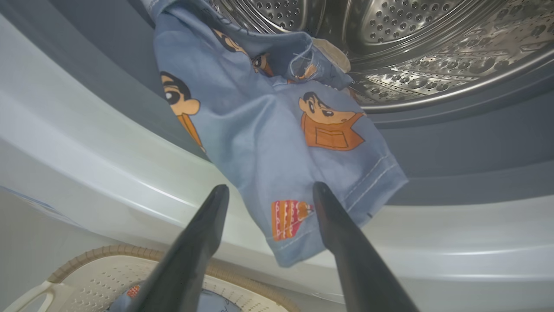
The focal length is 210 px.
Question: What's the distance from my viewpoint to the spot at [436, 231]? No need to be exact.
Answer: It's roughly 12 centimeters from the lens.

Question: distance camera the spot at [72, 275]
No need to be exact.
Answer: About 20 centimeters from the camera.

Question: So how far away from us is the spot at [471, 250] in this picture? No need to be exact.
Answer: 12 centimeters.

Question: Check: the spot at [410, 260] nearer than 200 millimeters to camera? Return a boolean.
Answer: true

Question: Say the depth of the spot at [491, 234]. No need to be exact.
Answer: Its depth is about 11 centimeters.

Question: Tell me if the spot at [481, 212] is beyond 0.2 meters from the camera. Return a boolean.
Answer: false

